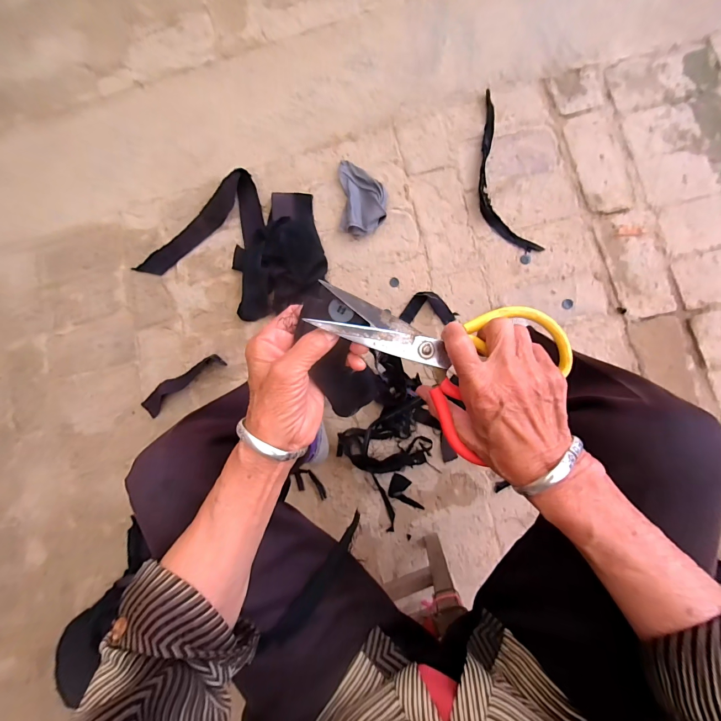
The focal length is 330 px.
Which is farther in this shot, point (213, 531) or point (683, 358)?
point (683, 358)

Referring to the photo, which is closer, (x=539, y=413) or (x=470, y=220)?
(x=539, y=413)

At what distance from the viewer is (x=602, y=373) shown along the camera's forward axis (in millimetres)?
351

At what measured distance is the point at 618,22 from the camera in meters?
0.778

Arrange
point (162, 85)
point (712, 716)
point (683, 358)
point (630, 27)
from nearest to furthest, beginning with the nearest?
1. point (712, 716)
2. point (683, 358)
3. point (630, 27)
4. point (162, 85)

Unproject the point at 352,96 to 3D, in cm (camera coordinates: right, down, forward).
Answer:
(-2.0, -65.2, 82.8)

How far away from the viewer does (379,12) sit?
2.744ft

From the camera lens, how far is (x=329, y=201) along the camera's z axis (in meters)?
0.804

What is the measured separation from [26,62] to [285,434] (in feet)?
4.893

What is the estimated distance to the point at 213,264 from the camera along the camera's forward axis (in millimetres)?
819

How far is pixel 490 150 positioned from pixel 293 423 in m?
0.820

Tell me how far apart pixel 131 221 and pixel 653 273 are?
1232 millimetres

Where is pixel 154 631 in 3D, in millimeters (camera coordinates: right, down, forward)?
(-146, 192, 236)

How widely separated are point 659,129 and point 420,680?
1089 mm

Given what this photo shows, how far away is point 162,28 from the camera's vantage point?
2.956ft

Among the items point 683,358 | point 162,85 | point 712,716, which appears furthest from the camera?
point 162,85

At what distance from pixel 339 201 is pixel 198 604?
2.592 feet

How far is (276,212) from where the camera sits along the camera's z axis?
0.790 meters

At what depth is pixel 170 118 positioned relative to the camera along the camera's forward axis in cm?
86.9

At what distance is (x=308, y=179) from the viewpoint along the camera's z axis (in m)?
0.817

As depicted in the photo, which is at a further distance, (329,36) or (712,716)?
(329,36)

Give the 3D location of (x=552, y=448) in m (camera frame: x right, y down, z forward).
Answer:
(0.143, 0.065, 0.248)

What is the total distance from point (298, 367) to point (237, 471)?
96 millimetres
